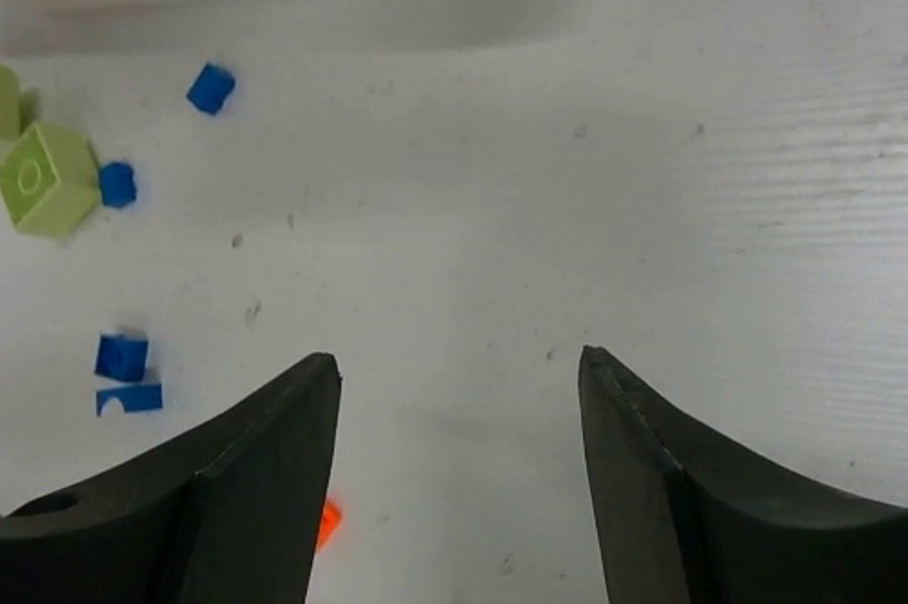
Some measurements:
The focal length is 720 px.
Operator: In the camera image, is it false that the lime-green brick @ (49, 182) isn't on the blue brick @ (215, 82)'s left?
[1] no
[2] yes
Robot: 2
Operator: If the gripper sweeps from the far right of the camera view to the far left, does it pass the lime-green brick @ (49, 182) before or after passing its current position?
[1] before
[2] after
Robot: 2
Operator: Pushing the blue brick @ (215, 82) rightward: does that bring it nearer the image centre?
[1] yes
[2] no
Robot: 1
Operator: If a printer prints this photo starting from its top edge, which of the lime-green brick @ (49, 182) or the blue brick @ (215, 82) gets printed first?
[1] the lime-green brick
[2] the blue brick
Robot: 2
